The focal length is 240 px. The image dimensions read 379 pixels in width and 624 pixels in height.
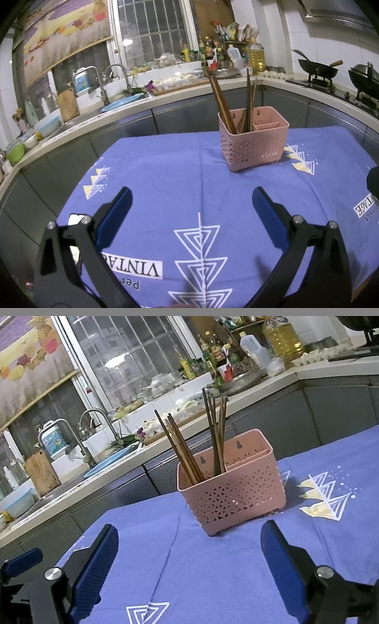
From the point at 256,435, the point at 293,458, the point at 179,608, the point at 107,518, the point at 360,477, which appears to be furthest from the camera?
the point at 107,518

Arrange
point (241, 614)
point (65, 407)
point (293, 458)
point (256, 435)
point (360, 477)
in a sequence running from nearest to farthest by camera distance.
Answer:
point (241, 614) < point (360, 477) < point (256, 435) < point (293, 458) < point (65, 407)

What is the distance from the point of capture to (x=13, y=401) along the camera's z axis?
1.231 m

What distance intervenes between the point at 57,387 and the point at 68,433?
32.2 cm

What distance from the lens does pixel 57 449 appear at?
1.308 meters

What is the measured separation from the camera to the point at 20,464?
4.387 ft

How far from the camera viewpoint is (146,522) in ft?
1.889

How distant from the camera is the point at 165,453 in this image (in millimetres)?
885

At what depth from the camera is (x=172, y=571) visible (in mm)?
367

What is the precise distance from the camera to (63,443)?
1.316 metres

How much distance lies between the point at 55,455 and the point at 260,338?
4.683 feet

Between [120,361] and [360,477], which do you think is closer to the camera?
[360,477]

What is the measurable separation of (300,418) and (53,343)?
5.090ft

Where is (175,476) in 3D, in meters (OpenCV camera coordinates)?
(-0.055, 0.025, 0.913)

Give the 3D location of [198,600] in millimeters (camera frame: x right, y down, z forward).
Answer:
(13, 181, 288)

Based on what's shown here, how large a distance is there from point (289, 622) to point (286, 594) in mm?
178

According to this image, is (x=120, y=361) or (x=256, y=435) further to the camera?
(x=120, y=361)

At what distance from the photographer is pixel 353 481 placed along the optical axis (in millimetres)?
329

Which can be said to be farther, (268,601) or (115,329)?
(115,329)

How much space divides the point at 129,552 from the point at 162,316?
160.4 centimetres

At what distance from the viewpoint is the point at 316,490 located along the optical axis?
0.368m

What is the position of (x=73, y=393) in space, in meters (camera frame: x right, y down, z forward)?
(-0.753, -0.502, 1.339)

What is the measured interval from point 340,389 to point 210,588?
78.3cm
